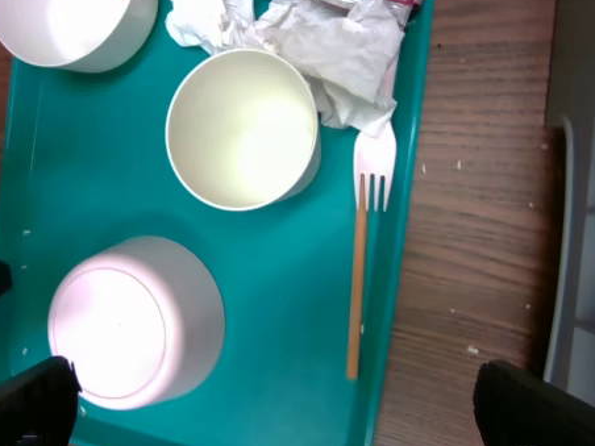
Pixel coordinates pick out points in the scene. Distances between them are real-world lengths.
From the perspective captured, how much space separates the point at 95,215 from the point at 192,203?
8.1 centimetres

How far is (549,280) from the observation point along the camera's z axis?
0.255 metres

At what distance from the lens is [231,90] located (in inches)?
8.95

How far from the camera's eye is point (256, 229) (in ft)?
0.943

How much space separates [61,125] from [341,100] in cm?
22.3

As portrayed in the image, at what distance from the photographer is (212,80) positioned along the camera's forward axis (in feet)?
0.710

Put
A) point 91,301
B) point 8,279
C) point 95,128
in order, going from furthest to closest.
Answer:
1. point 95,128
2. point 91,301
3. point 8,279

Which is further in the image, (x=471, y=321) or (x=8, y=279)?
(x=471, y=321)

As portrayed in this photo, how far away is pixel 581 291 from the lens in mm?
202

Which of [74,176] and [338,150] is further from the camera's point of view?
[74,176]

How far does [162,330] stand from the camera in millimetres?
248

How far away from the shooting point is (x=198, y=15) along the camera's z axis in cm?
27.4

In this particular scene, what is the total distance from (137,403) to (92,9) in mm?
282

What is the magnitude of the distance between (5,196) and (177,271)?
0.166 meters

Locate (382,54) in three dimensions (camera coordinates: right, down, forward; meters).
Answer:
(0.046, -0.092, 0.235)

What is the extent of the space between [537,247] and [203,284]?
0.677 feet

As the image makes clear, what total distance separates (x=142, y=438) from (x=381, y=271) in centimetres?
20.9

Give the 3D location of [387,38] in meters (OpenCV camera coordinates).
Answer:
(0.051, -0.104, 0.244)

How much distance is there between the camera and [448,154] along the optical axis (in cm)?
26.7

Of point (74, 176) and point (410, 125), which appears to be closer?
point (410, 125)

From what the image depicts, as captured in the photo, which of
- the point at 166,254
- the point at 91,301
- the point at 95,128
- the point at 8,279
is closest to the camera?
the point at 8,279

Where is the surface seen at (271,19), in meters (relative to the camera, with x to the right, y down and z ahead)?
(-0.016, -0.127, 0.266)

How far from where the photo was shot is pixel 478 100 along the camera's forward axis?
26.4 cm
